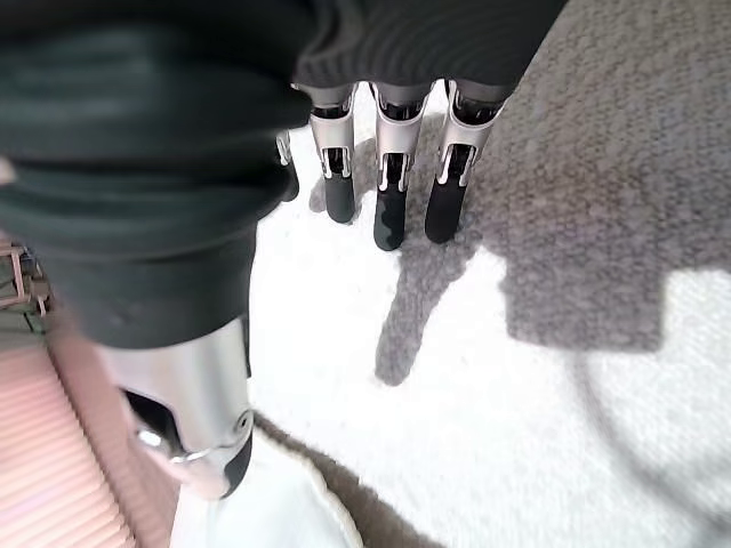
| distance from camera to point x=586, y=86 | 13 centimetres. |
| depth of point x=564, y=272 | 13 centimetres. |
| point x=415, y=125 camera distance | 13 centimetres. |
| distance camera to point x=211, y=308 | 6 centimetres. |
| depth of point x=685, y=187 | 11 centimetres. |
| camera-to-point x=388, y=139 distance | 14 centimetres. |
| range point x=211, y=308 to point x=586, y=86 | 15 centimetres. |
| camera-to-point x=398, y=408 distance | 18 centimetres. |
